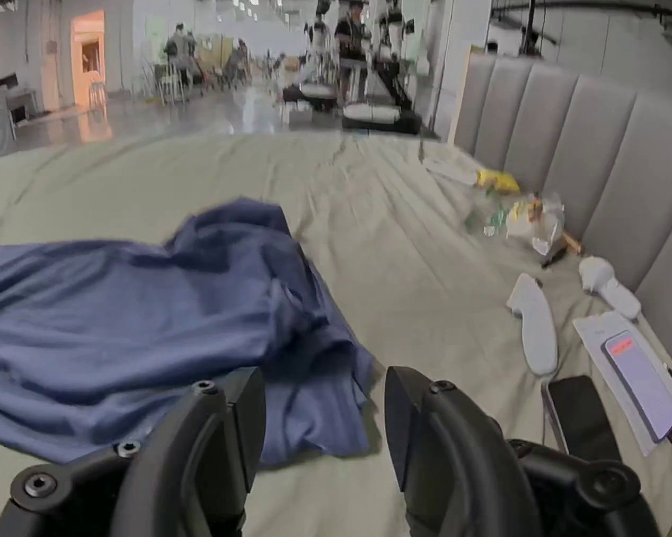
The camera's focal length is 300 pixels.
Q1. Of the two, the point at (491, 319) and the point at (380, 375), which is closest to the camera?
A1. the point at (380, 375)

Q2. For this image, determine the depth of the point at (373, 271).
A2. around 14.9 inches

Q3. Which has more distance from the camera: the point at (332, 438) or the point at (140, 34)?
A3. the point at (140, 34)

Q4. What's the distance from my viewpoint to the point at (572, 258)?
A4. around 17.7 inches

